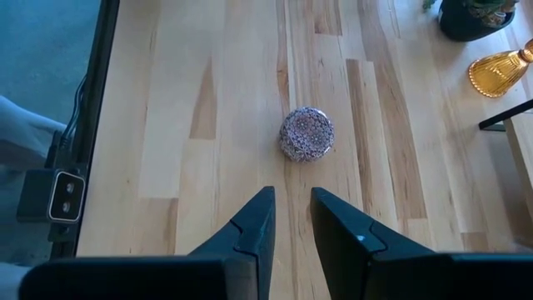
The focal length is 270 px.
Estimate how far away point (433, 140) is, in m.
0.38
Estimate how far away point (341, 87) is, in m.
0.38
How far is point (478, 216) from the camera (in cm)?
36.1
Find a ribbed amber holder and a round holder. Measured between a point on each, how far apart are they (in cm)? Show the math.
Ribbed amber holder: at (496, 71), depth ~ 40.7 cm
Round holder: at (306, 132), depth ~ 30.8 cm
Offset across the image ~ 32.0 cm
Depth offset = 40.7 - 30.8 = 9.9 cm
Straight-line distance = sqrt(offset across the image**2 + depth offset**2) = sqrt(32.0**2 + 9.9**2) = 33.5 cm
